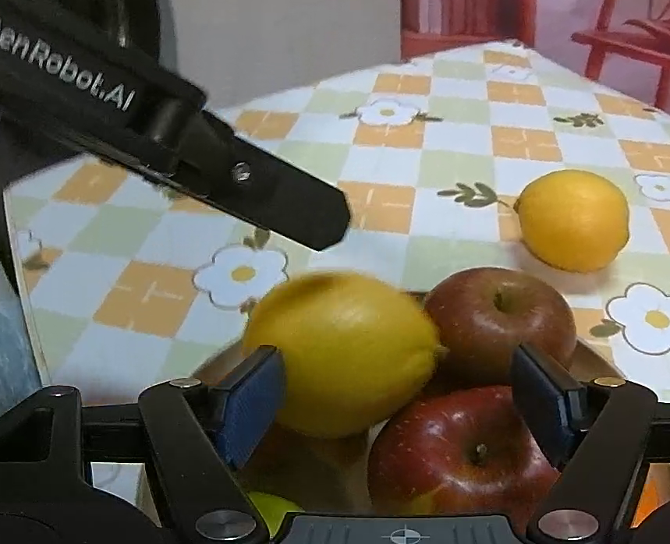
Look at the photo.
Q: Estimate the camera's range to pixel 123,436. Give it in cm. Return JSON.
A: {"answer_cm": 9.1}
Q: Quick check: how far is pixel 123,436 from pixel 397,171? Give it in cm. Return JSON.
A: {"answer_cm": 34.3}
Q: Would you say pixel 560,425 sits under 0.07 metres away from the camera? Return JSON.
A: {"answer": false}
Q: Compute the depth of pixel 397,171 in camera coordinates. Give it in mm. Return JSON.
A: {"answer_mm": 410}
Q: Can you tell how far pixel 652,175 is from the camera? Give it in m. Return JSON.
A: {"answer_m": 0.391}
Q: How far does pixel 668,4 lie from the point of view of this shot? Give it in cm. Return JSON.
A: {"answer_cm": 71.5}
